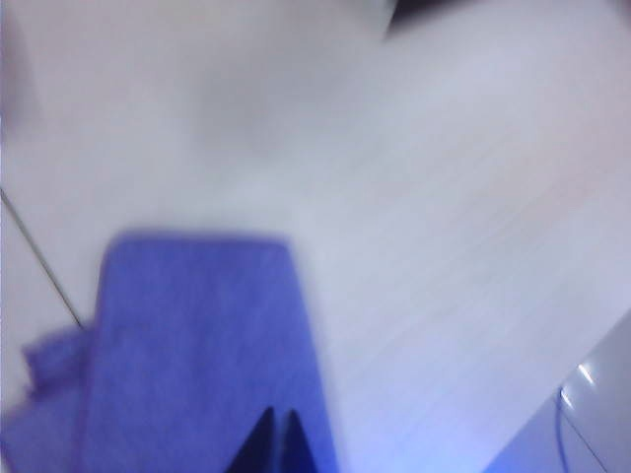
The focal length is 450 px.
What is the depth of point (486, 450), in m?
0.317
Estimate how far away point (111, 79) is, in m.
0.318
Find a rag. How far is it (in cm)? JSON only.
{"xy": [197, 345], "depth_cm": 27.3}
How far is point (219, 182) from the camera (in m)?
0.319
